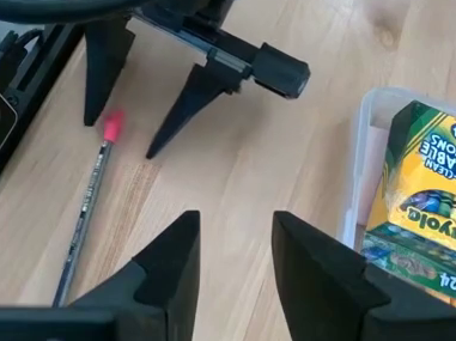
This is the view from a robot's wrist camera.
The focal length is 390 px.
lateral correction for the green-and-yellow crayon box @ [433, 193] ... right
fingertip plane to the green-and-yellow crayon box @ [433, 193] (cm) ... 12.9
